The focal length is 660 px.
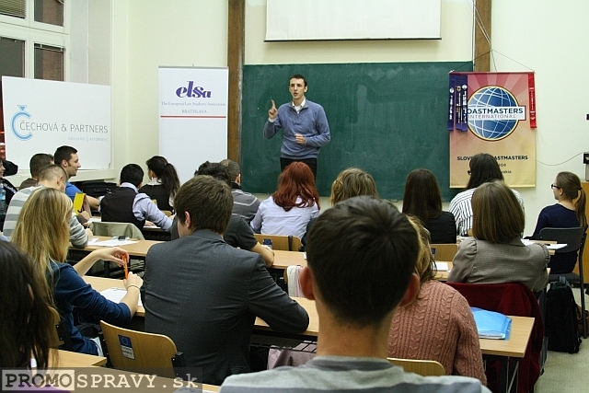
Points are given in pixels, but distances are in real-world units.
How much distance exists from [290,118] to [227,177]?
2263mm

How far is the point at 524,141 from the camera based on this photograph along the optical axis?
699 cm

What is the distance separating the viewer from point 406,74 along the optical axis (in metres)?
7.23

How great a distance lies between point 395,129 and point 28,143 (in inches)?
154

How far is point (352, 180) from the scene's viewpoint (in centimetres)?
430

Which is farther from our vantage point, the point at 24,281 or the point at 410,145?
the point at 410,145

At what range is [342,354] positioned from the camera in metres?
1.04

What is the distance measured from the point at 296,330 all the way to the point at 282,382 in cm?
158

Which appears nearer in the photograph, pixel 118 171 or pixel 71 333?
pixel 71 333

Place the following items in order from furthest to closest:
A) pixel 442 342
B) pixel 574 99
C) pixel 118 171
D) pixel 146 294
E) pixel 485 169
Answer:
1. pixel 118 171
2. pixel 574 99
3. pixel 485 169
4. pixel 146 294
5. pixel 442 342

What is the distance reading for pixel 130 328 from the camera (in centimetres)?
313

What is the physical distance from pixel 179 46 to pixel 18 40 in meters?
1.83

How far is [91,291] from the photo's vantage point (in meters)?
2.72

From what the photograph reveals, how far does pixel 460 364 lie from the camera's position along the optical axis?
217 centimetres

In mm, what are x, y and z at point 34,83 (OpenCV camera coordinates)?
(-2743, -1194, 6938)

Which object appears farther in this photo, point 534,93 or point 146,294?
point 534,93

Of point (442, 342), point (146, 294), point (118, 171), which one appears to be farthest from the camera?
point (118, 171)

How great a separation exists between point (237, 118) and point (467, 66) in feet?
8.72

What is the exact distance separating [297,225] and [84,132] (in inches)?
143

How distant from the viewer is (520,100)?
6988 millimetres

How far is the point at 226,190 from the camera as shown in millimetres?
2707

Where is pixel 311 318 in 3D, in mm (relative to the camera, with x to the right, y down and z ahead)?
(71, 512, 2752)

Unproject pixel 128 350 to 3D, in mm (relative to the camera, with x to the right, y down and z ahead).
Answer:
(-586, 542, 2318)
